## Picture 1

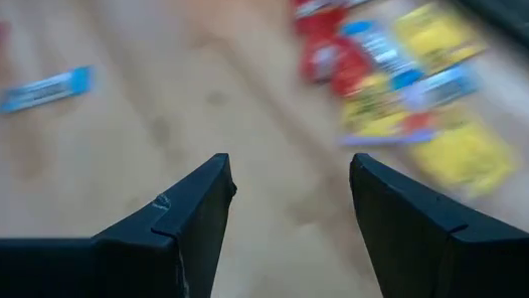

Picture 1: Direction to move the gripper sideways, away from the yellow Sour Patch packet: left.
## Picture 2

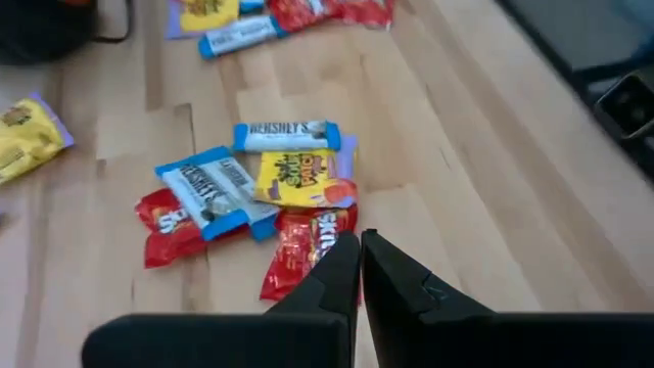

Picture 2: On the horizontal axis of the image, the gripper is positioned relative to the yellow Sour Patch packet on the right.
